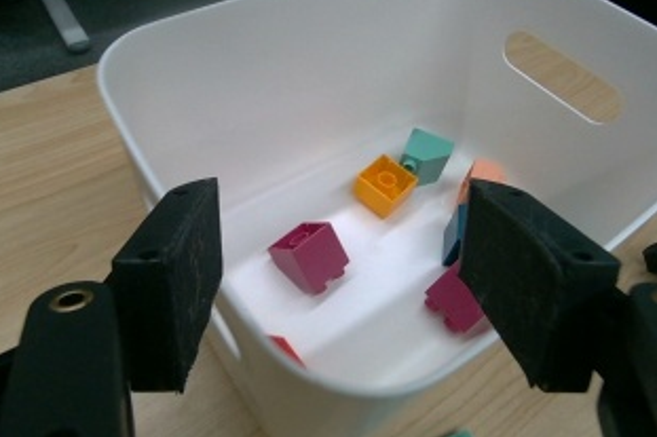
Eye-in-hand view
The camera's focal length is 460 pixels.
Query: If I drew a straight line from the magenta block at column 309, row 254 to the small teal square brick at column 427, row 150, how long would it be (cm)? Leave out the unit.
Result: 12.2
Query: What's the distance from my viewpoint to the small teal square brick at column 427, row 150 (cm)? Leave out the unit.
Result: 32.5
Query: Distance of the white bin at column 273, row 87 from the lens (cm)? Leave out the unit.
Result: 27.0
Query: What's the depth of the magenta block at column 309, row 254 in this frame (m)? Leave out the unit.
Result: 0.265
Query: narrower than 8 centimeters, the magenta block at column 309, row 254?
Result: Yes
